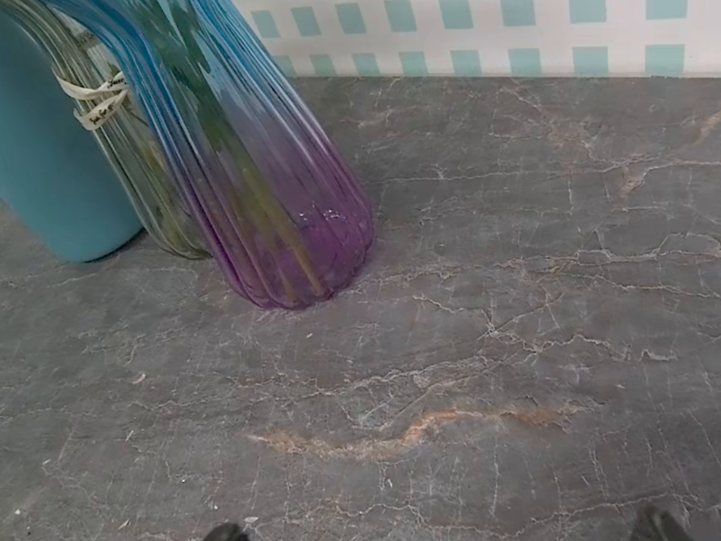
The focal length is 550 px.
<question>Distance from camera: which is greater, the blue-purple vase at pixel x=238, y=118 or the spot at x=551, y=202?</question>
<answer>the spot at x=551, y=202</answer>
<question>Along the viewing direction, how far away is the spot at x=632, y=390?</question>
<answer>25.6cm</answer>
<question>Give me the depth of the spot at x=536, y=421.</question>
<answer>26.7cm</answer>
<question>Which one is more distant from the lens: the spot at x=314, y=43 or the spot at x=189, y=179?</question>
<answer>the spot at x=314, y=43</answer>
